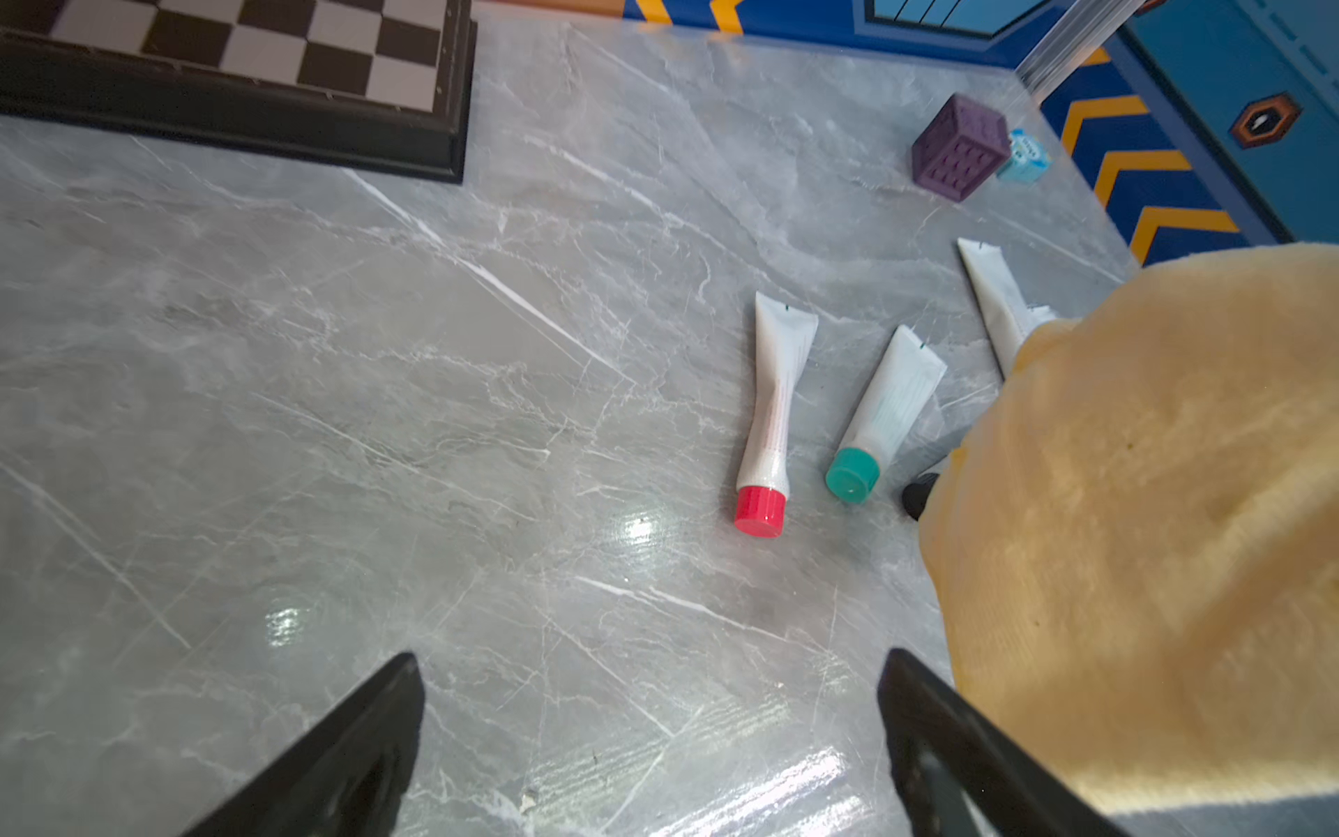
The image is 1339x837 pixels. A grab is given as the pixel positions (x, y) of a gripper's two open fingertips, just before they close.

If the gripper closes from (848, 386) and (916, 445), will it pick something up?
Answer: Yes

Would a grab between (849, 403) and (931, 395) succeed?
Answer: No

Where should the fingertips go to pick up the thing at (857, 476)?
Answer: [[850, 387], [914, 444]]

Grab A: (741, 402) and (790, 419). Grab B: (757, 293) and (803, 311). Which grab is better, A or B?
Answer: A

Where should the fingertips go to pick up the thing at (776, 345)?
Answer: [[740, 400], [792, 420]]

